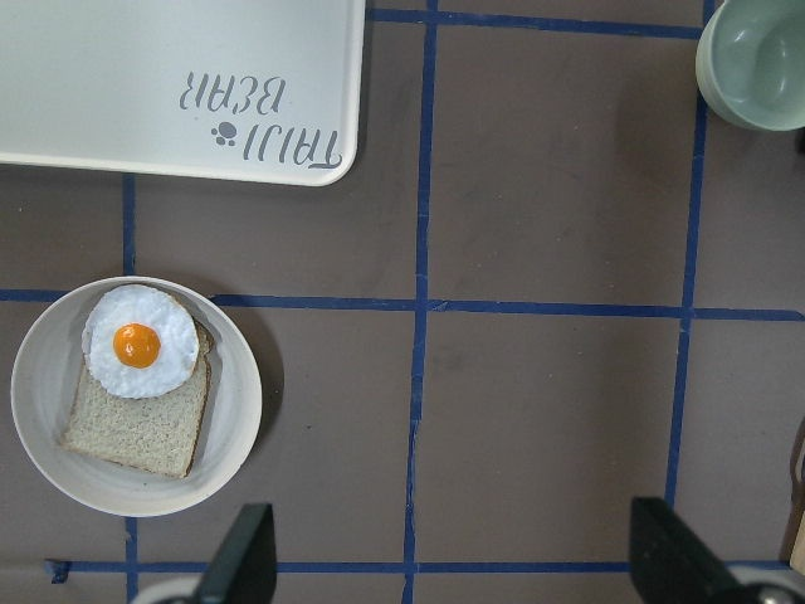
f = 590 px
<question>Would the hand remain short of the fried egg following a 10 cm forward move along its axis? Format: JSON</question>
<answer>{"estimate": true}</answer>
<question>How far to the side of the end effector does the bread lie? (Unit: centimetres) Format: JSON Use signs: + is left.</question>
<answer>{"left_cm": 22.5}</answer>
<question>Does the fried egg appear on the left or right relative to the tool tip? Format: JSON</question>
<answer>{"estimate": "left"}</answer>
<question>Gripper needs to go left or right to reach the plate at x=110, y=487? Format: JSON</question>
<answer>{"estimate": "left"}</answer>
